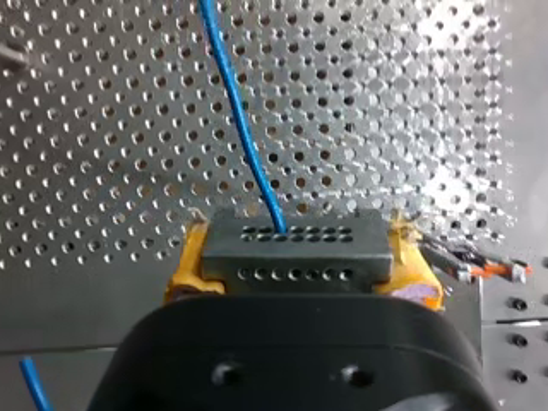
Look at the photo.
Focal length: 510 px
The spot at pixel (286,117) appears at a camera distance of 15.5 inches.
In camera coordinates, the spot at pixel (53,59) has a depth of 15.2 inches.
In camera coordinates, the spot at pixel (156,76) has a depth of 15.3 inches.
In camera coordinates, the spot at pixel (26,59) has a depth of 15.2 inches.
